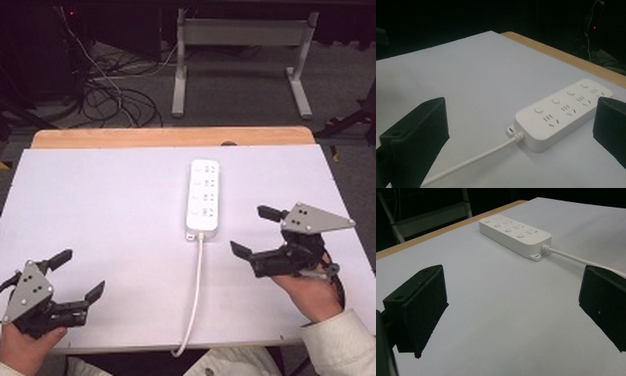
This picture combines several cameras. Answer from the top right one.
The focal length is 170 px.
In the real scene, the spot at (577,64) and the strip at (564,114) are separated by 27.8 cm, point to point.
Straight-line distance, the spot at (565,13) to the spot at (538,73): 173.7 cm.
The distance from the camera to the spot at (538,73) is 43.6 cm.
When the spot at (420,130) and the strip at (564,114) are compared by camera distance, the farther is the strip at (564,114).
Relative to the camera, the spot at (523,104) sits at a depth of 34.5 cm.
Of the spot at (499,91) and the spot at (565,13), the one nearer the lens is the spot at (499,91).
